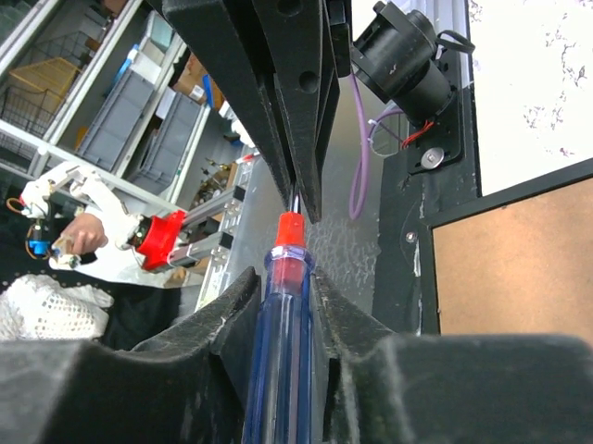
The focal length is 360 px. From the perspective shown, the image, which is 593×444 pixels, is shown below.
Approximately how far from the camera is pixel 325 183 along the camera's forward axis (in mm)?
592

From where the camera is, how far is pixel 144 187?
81.24 inches

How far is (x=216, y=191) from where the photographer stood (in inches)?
94.95

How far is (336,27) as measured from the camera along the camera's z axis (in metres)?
0.161

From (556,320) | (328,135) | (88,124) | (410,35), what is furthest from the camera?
(88,124)

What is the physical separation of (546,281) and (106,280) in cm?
119.9

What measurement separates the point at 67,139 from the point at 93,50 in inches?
24.02

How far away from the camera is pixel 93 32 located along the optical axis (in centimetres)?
210.3

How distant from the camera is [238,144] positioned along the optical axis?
2.620 meters

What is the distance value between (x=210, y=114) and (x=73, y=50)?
0.833 meters

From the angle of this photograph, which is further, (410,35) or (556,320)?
(410,35)

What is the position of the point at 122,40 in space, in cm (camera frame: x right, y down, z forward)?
(-107.3, -112.2, 217.9)

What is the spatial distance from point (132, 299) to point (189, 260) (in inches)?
15.88

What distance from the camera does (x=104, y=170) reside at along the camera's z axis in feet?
6.065

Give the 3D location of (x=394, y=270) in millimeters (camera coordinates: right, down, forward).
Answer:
(108, 52, 413)

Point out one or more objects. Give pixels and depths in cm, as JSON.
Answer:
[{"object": "panel", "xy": [519, 268], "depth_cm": 30.4}]

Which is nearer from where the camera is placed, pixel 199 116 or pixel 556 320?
pixel 556 320

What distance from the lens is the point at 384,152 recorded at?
0.515 m
